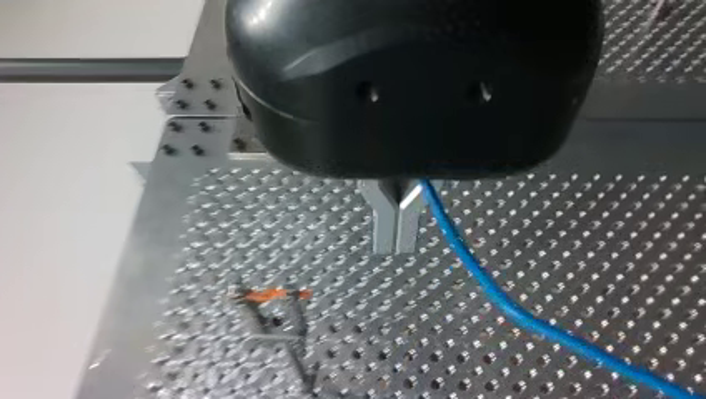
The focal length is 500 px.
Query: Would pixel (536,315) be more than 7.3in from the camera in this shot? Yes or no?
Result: yes
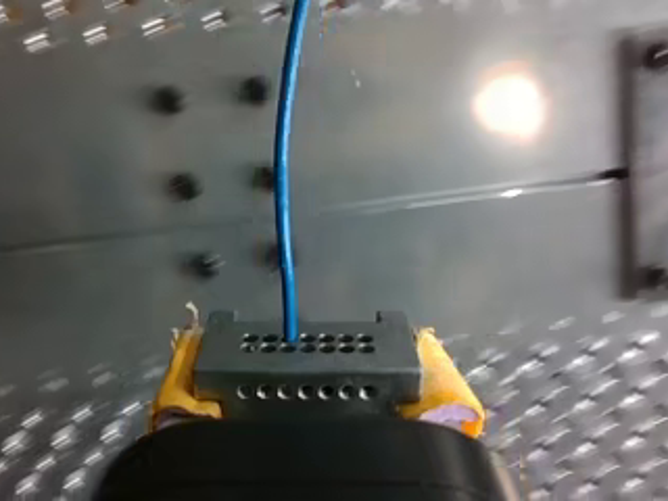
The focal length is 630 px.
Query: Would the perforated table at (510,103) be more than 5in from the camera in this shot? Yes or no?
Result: yes
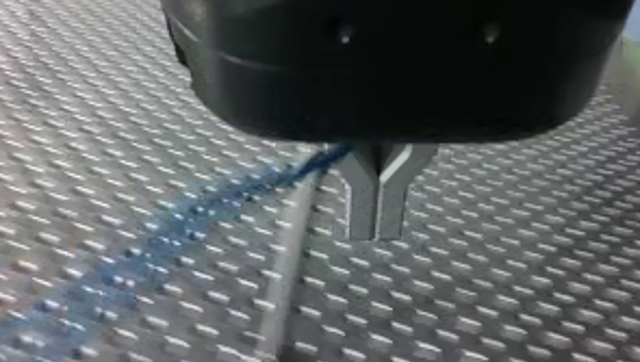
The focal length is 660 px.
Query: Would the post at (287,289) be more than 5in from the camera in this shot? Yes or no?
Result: yes
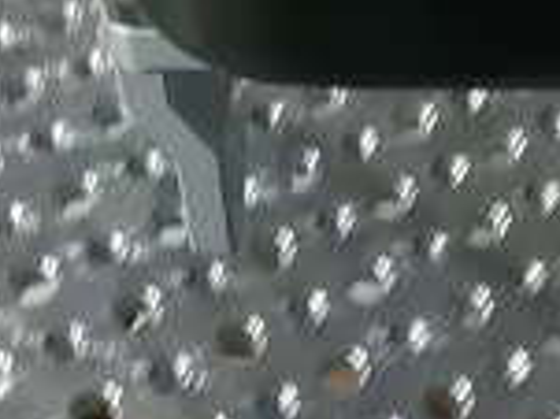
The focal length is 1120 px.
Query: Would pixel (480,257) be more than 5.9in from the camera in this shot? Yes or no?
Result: yes
